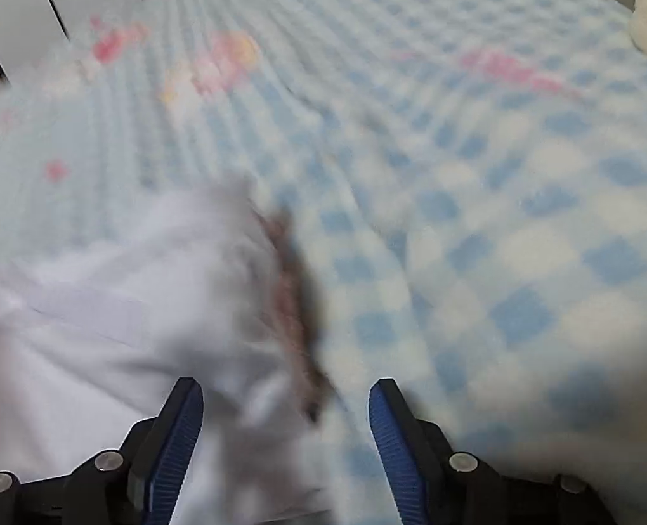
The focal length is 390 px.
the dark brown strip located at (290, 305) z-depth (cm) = 13.9
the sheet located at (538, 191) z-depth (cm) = 10.6
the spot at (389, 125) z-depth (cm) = 18.0
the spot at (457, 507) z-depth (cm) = 6.2
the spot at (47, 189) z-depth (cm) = 33.1
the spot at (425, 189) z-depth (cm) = 15.0
